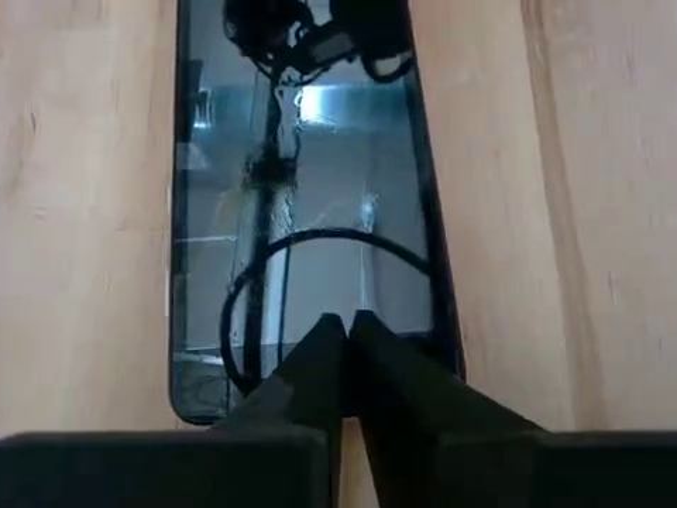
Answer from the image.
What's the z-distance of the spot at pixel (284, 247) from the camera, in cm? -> around 11.5 cm
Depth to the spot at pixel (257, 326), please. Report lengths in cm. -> around 11.0 cm
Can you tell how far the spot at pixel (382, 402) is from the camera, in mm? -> around 78 mm
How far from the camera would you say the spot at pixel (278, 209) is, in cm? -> around 11.8 cm
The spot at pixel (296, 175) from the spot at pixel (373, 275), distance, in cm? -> around 3.3 cm
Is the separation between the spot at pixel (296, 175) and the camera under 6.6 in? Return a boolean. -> true
